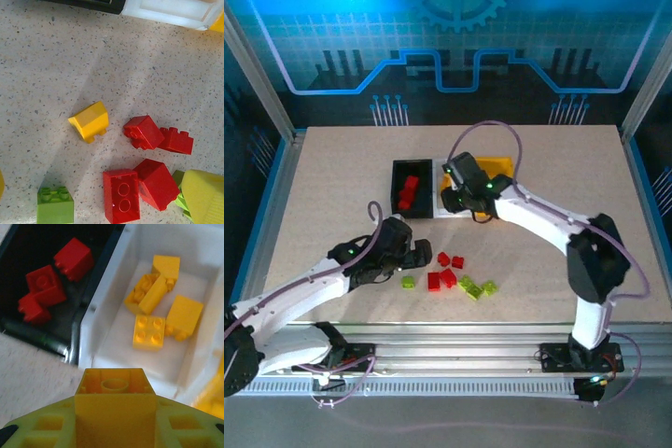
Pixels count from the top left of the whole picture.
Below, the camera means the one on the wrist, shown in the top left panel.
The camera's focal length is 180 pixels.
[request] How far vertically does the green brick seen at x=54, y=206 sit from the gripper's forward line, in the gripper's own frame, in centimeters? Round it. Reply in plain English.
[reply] To bring the jaws onto the green brick seen at x=54, y=206 vertically in the wrist view, the gripper should travel 7 centimeters down.
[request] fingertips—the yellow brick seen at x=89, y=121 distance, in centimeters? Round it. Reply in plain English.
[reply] The Euclidean distance from the gripper fingertips to the yellow brick seen at x=89, y=121 is 8 centimeters.
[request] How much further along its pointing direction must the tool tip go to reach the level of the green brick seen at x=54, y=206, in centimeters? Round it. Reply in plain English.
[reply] The along-axis distance from the fingertips to the green brick seen at x=54, y=206 works out to 3 centimeters.
